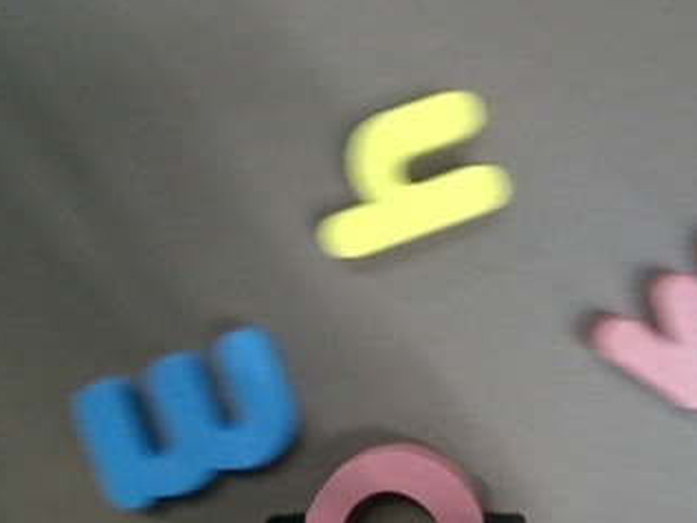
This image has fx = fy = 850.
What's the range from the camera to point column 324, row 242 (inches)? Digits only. 6.5
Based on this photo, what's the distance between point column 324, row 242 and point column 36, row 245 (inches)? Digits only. 2.2
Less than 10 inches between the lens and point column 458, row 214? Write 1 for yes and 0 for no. 1
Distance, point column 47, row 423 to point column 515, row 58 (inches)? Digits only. 4.5
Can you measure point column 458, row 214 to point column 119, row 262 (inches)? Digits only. 2.6
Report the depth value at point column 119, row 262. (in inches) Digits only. 6.7
